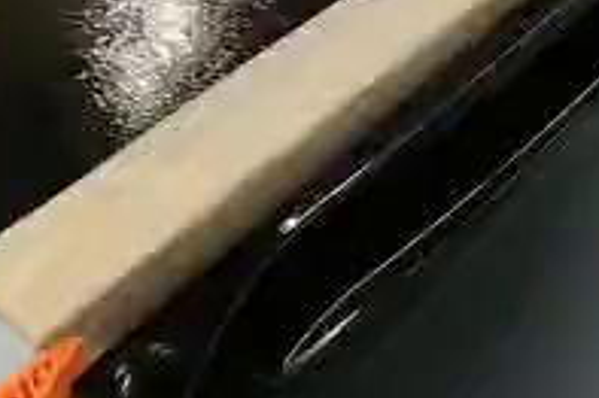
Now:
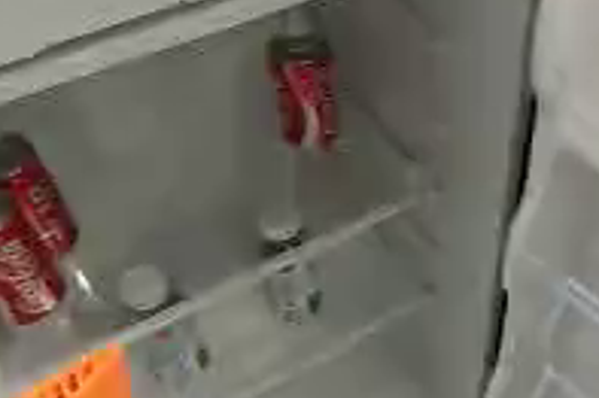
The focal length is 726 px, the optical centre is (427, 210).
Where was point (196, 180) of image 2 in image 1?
hidden
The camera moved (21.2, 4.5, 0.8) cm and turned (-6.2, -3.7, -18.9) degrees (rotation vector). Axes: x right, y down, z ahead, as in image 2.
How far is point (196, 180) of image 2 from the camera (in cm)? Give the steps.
In image 1: hidden, so can't triangulate
Depth: about 83.8 cm
